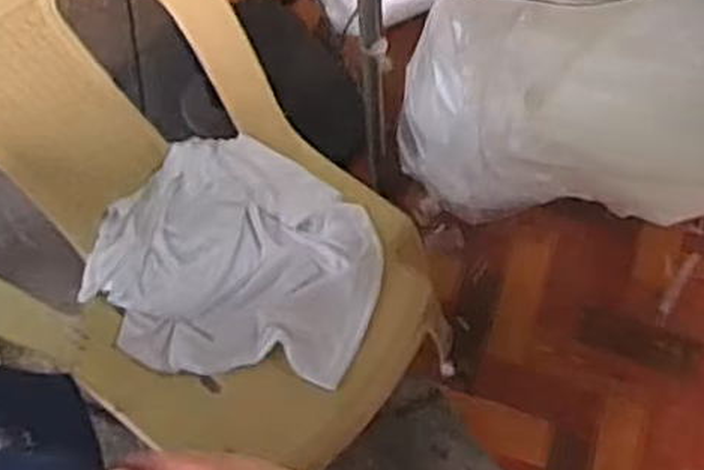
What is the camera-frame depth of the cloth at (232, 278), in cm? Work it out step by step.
Edges: (84, 264), (383, 264)
Actual size across the line of sight ≈ 37.0 cm
Size in the image = 383 − 84 = 299 px
Focal length ≈ 870 px
Depth = focal length × actual size / size in the image = 870 × 37.0 / 299 = 107.7 cm
